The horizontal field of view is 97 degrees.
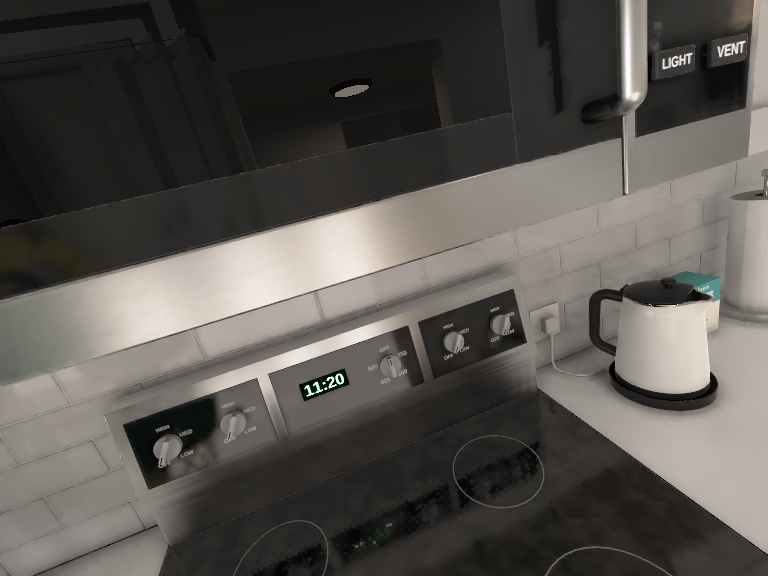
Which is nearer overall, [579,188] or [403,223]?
[403,223]

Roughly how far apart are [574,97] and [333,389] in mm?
570

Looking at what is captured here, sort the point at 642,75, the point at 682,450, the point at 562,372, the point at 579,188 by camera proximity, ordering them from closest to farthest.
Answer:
1. the point at 642,75
2. the point at 579,188
3. the point at 682,450
4. the point at 562,372

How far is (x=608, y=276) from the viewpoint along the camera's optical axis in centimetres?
87.6

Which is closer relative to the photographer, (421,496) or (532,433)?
(421,496)

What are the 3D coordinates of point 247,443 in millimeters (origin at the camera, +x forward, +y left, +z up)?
(623, 249, -283)

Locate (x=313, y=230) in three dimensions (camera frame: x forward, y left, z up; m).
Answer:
(0.256, 0.053, 0.043)

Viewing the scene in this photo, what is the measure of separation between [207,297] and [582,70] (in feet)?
1.150

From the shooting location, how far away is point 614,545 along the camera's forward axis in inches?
18.49

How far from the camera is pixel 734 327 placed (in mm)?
855

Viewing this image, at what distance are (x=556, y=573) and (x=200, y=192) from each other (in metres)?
0.610

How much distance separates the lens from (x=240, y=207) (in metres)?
0.238

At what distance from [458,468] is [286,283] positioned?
1.838ft

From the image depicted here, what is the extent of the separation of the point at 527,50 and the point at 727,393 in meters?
0.796

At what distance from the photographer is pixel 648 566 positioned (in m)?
0.439

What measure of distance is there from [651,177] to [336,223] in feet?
1.017

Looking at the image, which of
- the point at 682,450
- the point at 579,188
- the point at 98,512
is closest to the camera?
the point at 579,188

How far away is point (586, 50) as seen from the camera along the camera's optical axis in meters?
0.283

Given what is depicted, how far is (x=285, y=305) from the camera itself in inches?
26.21

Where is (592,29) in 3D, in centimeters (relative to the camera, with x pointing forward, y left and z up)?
(28.0, -17.1, 21.1)

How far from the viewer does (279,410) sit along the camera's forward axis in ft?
2.084

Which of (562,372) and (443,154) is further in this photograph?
(562,372)

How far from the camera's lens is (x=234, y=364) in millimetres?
638
